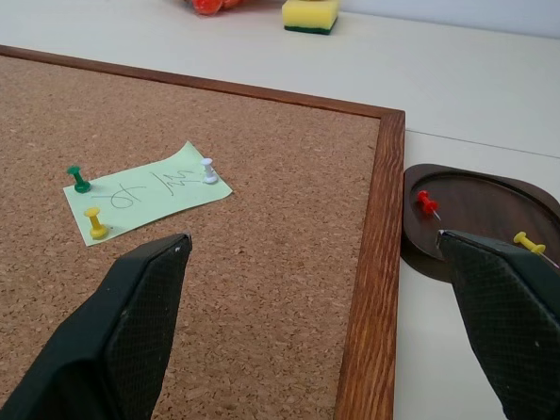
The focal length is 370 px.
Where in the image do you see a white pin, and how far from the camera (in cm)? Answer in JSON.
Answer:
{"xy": [206, 169], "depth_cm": 20.2}

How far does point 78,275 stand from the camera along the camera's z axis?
0.152m

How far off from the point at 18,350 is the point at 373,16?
0.624m

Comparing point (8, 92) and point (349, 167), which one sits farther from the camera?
point (8, 92)

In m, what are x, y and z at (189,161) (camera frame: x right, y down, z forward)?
(-0.054, -0.029, 0.221)

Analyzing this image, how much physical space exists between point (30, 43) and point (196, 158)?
0.315m

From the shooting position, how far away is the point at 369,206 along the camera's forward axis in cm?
19.6

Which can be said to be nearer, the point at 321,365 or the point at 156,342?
the point at 156,342

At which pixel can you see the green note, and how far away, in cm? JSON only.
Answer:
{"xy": [146, 193], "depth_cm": 19.6}

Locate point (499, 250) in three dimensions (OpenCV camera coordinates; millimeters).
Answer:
(46, 9, 78)

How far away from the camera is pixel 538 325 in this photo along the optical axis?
64mm

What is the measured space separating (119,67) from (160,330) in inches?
12.47

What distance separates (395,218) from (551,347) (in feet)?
0.426

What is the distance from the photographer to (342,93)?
33.3cm

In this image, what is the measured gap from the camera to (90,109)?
10.51 inches

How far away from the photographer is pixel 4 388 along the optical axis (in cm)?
11.8

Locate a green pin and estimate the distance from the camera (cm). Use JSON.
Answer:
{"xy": [76, 178], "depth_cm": 19.0}

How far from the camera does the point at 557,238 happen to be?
7.41 inches

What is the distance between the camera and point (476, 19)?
1.836 feet

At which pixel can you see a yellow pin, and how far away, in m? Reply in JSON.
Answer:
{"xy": [95, 224], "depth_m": 0.169}

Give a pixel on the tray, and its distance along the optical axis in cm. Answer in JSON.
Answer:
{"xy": [547, 220], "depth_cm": 19.9}

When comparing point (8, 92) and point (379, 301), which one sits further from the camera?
point (8, 92)

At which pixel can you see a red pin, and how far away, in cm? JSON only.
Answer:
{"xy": [426, 202], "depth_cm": 20.0}
